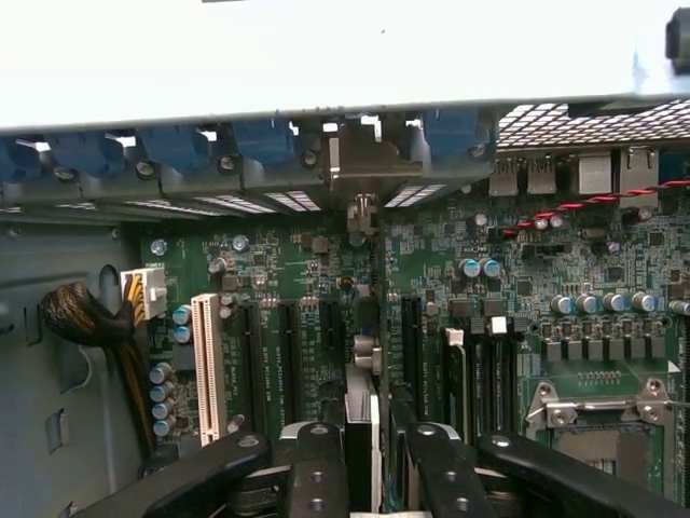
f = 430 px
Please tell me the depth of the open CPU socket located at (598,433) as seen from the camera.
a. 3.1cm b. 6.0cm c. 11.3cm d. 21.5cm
d
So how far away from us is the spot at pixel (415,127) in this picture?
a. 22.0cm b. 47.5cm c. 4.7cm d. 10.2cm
d
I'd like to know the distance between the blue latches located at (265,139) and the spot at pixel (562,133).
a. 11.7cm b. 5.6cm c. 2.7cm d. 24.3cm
a
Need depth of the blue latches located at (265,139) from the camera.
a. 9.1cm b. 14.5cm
a
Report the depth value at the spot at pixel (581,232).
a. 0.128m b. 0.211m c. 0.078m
b
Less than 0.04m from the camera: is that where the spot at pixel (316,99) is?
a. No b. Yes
a
